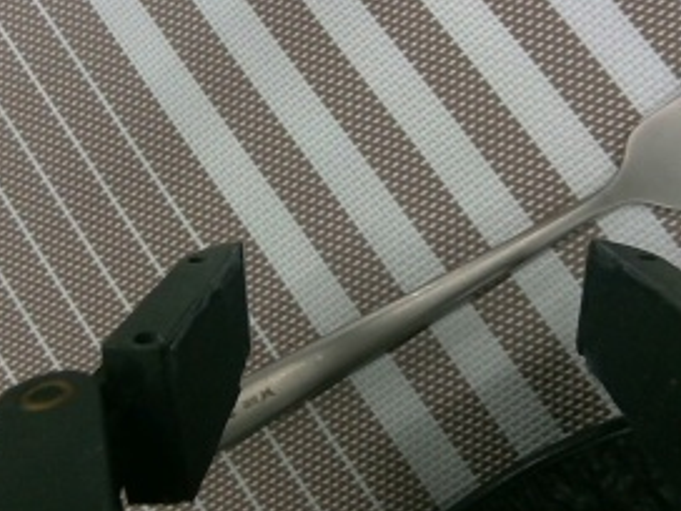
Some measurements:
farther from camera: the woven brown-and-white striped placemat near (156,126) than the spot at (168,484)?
yes

